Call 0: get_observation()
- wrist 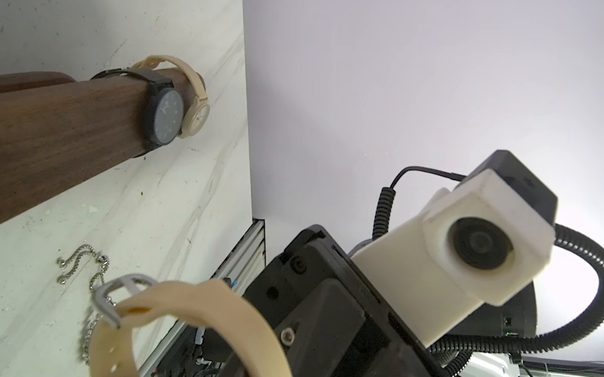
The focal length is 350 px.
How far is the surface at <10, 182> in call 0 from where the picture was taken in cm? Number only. 16.2
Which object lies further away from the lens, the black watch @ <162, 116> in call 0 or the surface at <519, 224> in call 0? black watch @ <162, 116> in call 0
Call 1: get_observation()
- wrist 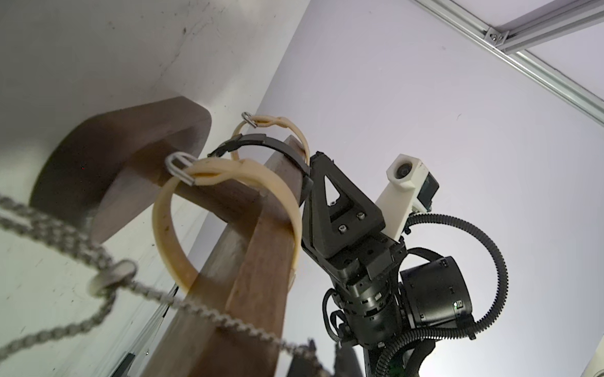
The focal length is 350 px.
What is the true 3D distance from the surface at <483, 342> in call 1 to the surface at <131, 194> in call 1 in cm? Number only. 88.8
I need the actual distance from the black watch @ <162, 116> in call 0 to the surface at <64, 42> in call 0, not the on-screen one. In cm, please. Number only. 10.6
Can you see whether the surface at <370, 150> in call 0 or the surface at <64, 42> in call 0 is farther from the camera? surface at <370, 150> in call 0
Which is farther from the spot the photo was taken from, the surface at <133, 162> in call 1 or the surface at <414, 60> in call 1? surface at <414, 60> in call 1
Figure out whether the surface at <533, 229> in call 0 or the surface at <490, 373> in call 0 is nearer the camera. surface at <533, 229> in call 0
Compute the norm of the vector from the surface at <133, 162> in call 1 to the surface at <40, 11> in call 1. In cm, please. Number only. 5.8
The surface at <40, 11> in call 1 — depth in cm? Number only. 8.7
